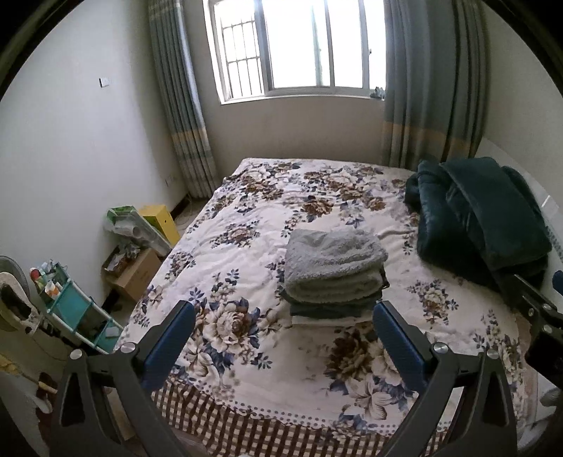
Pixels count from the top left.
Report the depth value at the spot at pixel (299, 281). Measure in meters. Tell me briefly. Roughly 0.58 m.
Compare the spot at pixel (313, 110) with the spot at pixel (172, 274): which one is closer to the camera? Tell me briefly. Looks like the spot at pixel (172, 274).
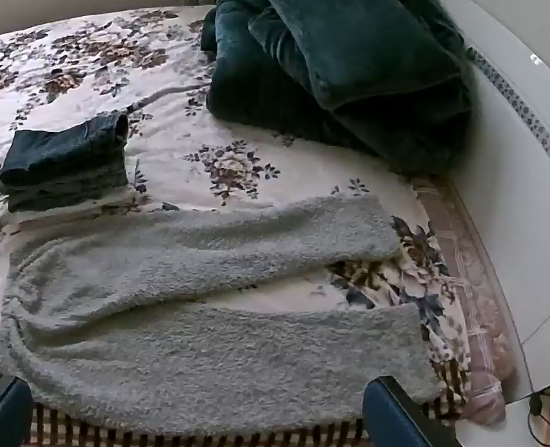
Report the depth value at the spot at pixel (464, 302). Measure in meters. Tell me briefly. Roughly 0.92 m.
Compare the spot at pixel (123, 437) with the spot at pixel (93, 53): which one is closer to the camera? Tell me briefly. Looks like the spot at pixel (123, 437).
